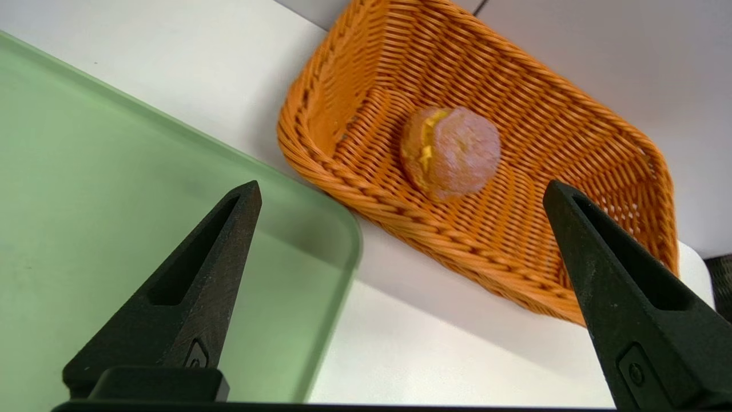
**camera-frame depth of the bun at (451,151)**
0.261m

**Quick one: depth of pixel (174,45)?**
0.286m

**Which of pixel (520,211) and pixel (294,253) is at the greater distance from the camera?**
pixel (520,211)

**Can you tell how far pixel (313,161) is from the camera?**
0.192m

